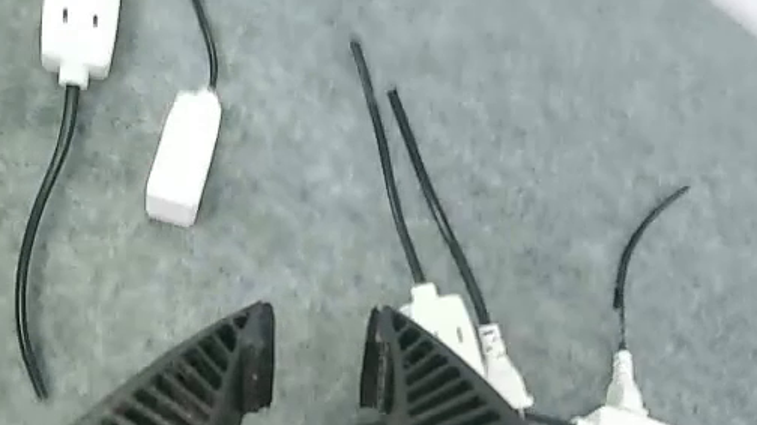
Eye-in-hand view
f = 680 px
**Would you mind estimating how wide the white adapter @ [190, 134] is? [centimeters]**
about 2.2 cm

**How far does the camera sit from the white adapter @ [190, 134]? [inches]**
about 11.0 in

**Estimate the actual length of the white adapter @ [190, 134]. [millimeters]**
about 58 mm

